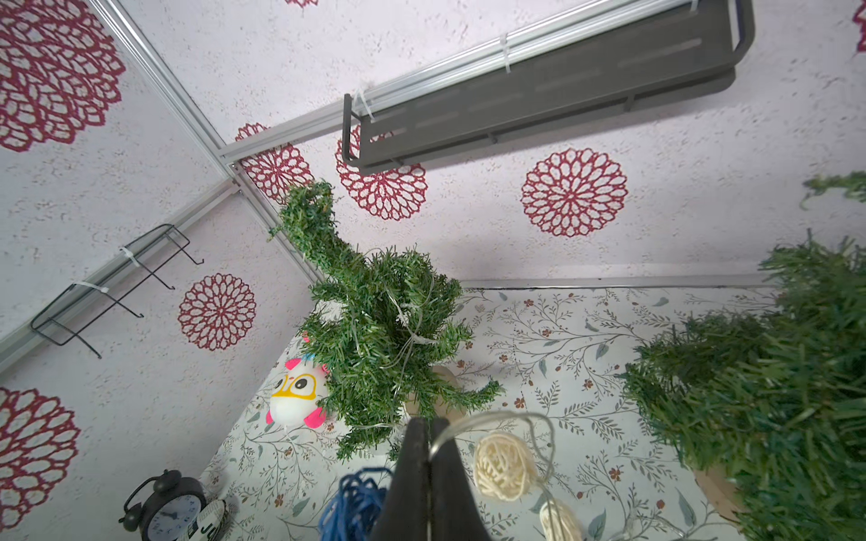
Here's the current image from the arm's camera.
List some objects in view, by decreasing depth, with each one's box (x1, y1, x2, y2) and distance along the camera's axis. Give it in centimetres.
1. white owl toy: [266, 356, 329, 430]; 56.7 cm
2. black alarm clock: [118, 470, 207, 541]; 52.1 cm
3. green artificial pine tree: [272, 182, 500, 459]; 38.1 cm
4. black metal shelf: [342, 0, 755, 174]; 31.5 cm

